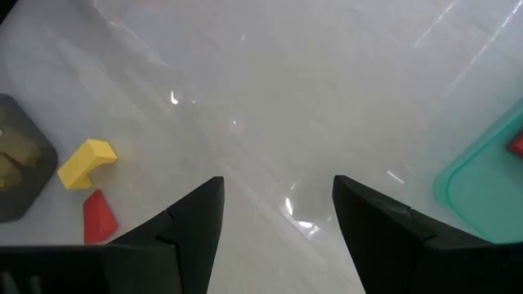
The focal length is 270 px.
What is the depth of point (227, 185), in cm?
29.8
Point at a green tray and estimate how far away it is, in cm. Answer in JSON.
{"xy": [482, 184], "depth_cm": 22.5}
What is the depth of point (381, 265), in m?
0.074
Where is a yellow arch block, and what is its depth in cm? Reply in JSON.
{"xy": [86, 162], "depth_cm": 31.6}
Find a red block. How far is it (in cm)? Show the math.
Pixel: (97, 216)
Endpoints: (83, 216), (113, 216)
Size in pixels = 113 - 83 = 30 px
Physical size ≈ 3.9 cm
Distance = focal length × physical size / size in pixels = 270 × 3.9 / 30 = 35.1 cm
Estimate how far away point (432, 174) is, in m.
0.238
